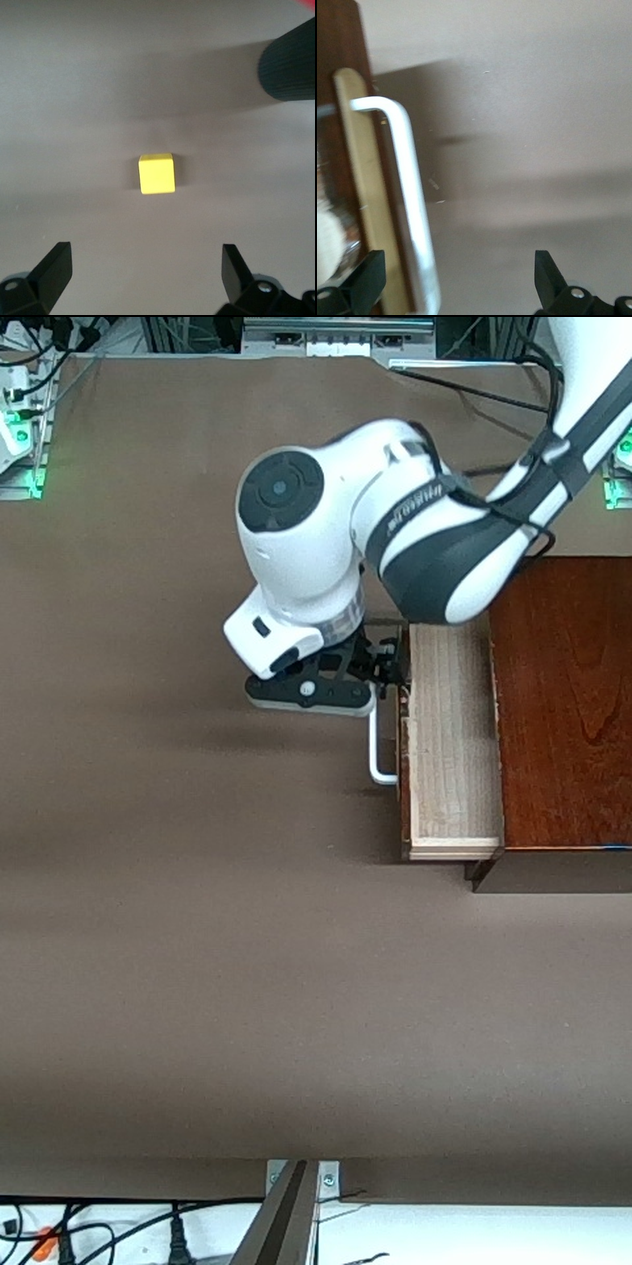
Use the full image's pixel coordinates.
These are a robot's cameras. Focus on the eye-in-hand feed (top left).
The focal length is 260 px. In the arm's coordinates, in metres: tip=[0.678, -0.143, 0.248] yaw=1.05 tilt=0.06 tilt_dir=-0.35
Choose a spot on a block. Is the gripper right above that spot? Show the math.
Block: at (156, 173)
Spot straight below the gripper: (155, 173)
Gap right in the image ≈ 0.002 m
Gap up in the image ≈ 0.000 m
Image right, in the arm's axes = (cos(yaw), sin(yaw)) = (cos(1.05), sin(1.05)) = (0.498, 0.867)
Image up, in the arm's axes = (-sin(yaw), cos(yaw)) = (-0.867, 0.498)
Move = gap right × image right + gap up × image up = 0.002 × (0.498, 0.867) + 0.000 × (-0.867, 0.498) = (0.001, 0.002) m
New position = tip + move = (0.678, -0.143) + (0.001, 0.002) = (0.679, -0.141) m
Distance to move = √(0.001² + 0.002²) = 0.002 m
Lined up (within 0.02 m)? 0.002 < 0.02, so yes
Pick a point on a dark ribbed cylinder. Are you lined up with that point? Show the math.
Dark ribbed cylinder: at (313, 63)
Spot straight below the gripper: (155, 173)
Gap right in the image ≈ 0.162 m
Gap up in the image ≈ 0.132 m
Image right, in the arm's axes = (cos(yaw), sin(yaw)) = (cos(1.05), sin(1.05)) = (0.498, 0.867)
Image up, in the arm's axes = (-sin(yaw), cos(yaw)) = (-0.867, 0.498)
Move = gap right × image right + gap up × image up = 0.162 × (0.498, 0.867) + 0.132 × (-0.867, 0.498) = (-0.034, 0.206) m
New position = tip + move = (0.678, -0.143) + (-0.034, 0.206) = (0.644, 0.063) m
Distance to move = √((-0.034)² + 0.206²) = 0.209 m
Lined up (within 0.02 m)? 0.209 ≥ 0.02, so no
